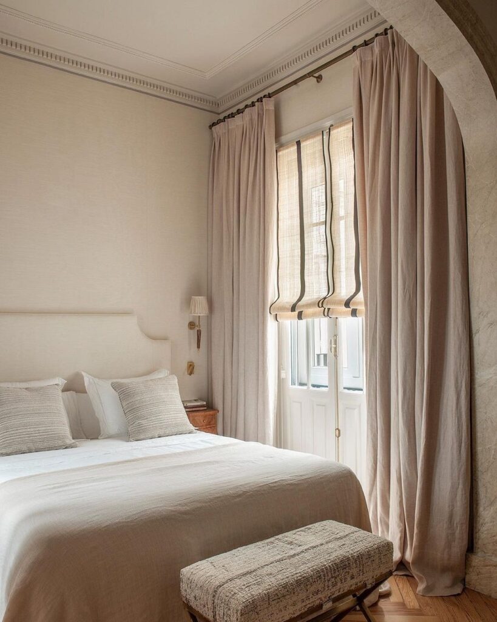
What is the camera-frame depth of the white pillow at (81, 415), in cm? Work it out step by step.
Opposite edges: (74, 391), (85, 439)
True size across the line of sight ≈ 34.0 cm
Apparent size = √((85 - 74)² + (439 - 391)²) = 49 px
Focal length ≈ 550 px
Depth = focal length · true size / apparent size = 550 · 34.0 / 49 = 381.6 cm
